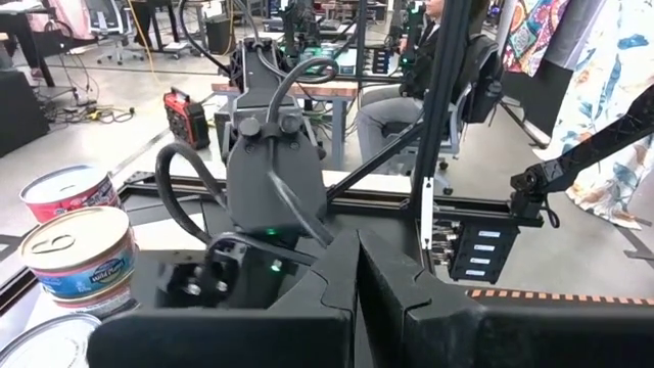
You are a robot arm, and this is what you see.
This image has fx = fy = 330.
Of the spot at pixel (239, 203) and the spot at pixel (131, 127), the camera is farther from the spot at pixel (131, 127).
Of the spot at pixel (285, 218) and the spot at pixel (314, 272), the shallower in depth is the spot at pixel (314, 272).
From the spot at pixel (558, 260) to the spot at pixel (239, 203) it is 2.143 m.
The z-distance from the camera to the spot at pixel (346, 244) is 0.090 m.
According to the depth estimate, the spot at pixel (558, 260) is 1.831 m from the camera.
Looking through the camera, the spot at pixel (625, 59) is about 2.160 m away.
